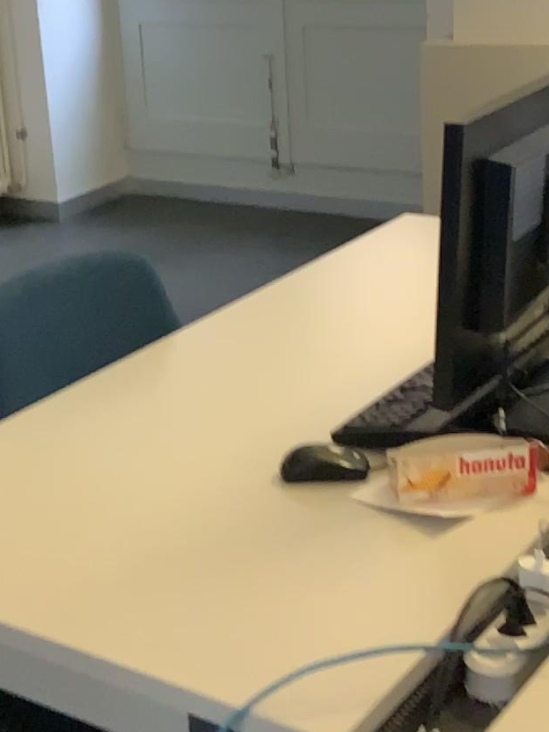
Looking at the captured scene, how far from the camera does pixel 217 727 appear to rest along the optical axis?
4.46ft

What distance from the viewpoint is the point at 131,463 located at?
187cm

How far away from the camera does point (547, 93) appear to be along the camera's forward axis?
6.04 ft

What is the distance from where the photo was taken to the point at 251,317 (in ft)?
7.78

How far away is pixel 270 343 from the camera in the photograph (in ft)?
7.39

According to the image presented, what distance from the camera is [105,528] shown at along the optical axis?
5.55ft

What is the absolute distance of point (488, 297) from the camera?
1.73 metres

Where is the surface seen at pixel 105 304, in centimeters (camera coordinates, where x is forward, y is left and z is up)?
(227, 27, 10)

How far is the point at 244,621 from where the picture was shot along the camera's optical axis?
1.48m

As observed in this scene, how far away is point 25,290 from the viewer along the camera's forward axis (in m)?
2.26

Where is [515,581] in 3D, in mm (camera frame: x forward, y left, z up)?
(1545, -257, -229)
